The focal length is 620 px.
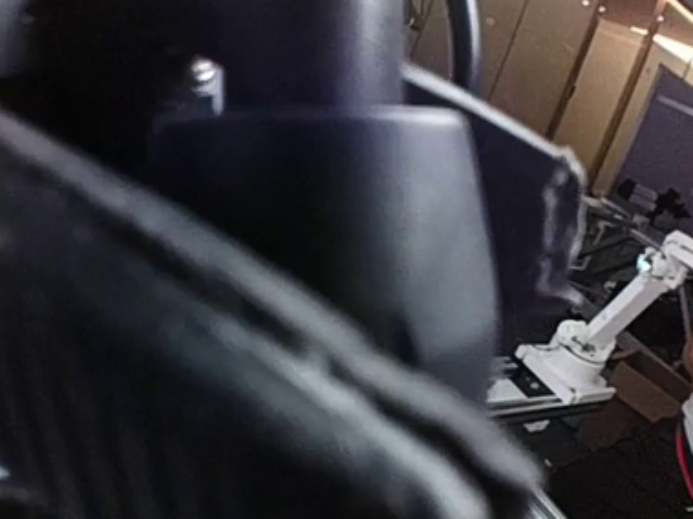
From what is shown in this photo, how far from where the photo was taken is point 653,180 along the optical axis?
3.701 m

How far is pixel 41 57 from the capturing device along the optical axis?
79 mm

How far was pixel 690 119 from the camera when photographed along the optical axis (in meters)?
3.541

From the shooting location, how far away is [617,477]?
937 mm

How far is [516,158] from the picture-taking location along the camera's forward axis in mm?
81

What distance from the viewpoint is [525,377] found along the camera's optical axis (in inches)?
41.02

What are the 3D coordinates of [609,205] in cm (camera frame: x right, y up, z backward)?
(157.1, 32.8, -350.0)

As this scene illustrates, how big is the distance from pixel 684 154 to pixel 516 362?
319.4cm

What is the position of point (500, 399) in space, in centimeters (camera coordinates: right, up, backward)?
(24.7, -22.1, -96.0)

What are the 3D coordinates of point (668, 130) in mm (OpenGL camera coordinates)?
(2112, 851, -3678)

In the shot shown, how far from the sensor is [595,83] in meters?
4.337

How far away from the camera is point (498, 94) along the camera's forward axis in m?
4.207

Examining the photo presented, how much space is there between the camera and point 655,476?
0.914m
